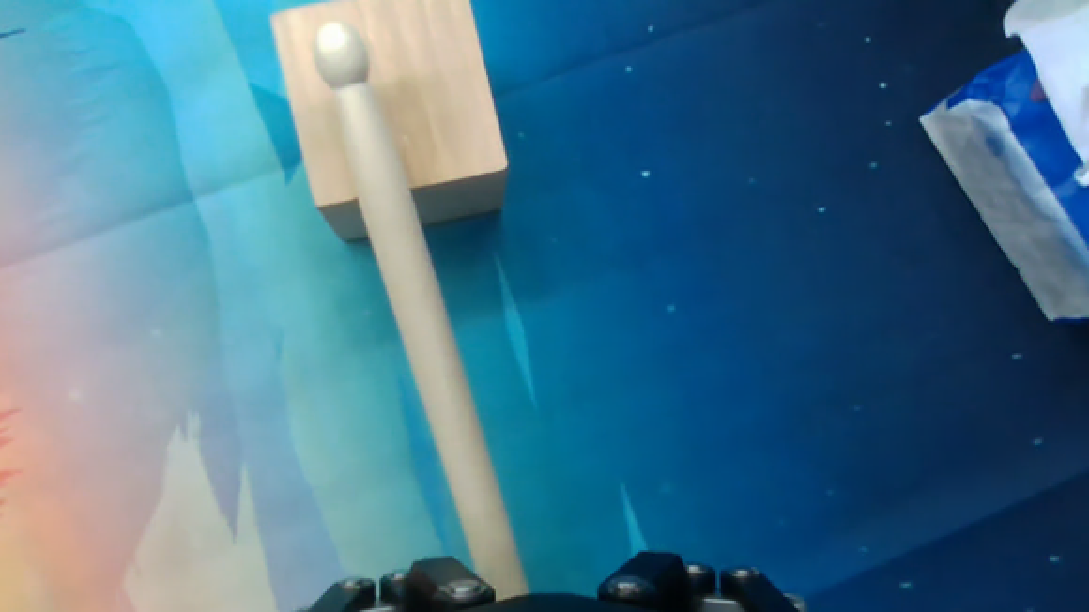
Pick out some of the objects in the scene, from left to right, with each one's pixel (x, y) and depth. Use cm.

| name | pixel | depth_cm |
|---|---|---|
| wooden drumstick | [395, 233] | 24.0 |
| wooden block | [429, 77] | 25.3 |

